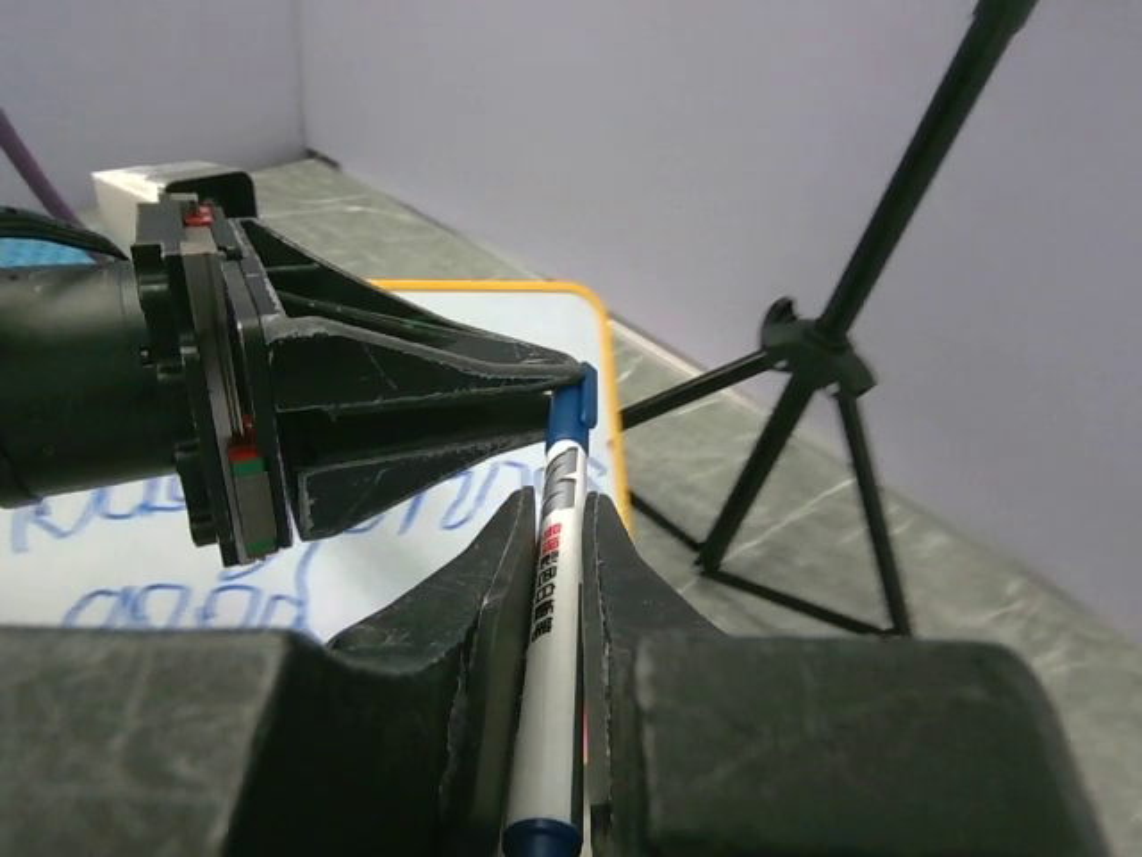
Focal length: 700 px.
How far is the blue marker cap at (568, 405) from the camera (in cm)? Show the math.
Actual size ≈ 1.2 cm
Endpoints: (552, 403), (596, 409)
Apparent size = √((596 − 552)² + (409 − 403)²) = 44 px
Depth = focal length × actual size / apparent size = 700 × 1.2 / 44 = 19.1 cm
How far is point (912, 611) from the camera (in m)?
0.559
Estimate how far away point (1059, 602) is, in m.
0.601
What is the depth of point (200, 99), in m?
0.805
